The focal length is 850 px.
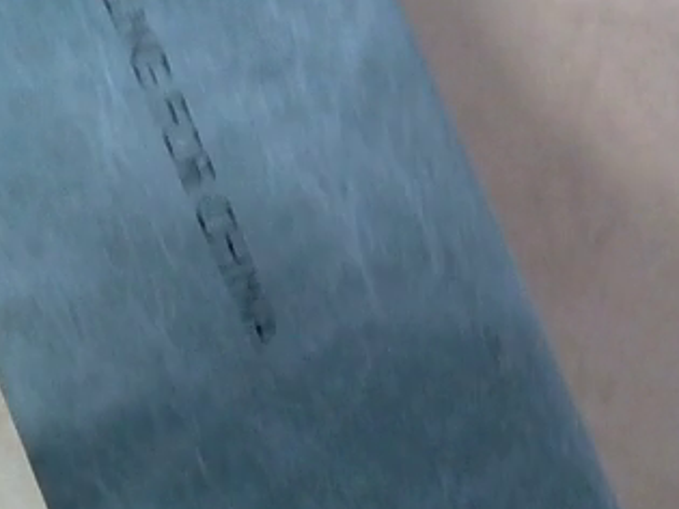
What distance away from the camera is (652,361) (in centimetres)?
13.6

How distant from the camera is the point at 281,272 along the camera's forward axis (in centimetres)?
10.4

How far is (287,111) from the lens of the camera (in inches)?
4.15

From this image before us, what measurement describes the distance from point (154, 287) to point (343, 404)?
27 mm

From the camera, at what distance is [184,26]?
10.7cm

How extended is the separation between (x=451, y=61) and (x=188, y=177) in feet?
0.185

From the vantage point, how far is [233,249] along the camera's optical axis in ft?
0.341

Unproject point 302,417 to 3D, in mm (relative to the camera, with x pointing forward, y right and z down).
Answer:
(102, -4, 20)

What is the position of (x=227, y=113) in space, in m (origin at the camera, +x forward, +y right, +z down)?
(0.106, -0.014, -0.018)

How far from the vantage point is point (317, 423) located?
4.00 inches

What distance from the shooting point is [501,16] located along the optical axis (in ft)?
0.463

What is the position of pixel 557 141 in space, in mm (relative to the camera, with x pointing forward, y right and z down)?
(139, 36, -19)

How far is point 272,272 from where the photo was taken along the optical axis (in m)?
0.104

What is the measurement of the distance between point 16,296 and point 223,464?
3.3cm

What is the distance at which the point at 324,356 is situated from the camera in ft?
0.336

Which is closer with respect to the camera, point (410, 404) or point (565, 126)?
point (410, 404)

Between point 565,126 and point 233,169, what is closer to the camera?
point 233,169

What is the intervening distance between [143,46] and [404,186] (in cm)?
3.7

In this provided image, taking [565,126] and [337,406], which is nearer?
[337,406]

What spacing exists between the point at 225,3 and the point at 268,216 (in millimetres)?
28

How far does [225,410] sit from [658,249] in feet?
0.253
